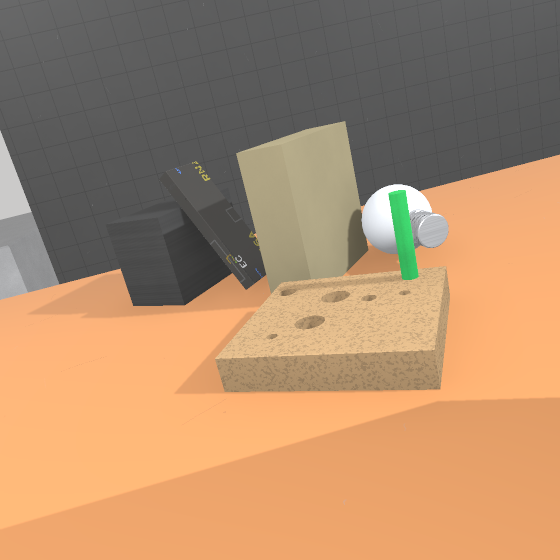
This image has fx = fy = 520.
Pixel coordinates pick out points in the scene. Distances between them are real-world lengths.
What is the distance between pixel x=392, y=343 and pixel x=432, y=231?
About 15.6 cm
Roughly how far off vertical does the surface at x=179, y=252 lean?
About 0 degrees
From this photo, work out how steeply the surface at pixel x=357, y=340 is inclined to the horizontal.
About 0 degrees
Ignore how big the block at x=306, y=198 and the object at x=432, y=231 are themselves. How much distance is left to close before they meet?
About 0.5 cm
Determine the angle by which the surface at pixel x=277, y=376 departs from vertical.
About 0 degrees
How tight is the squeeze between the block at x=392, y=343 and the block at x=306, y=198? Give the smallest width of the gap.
About 0.8 cm
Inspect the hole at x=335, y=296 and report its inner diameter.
About 1.8 cm
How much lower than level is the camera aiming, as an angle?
About 18 degrees
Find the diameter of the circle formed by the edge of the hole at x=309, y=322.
About 1.8 cm
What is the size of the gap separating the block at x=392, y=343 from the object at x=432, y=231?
About 4.9 cm
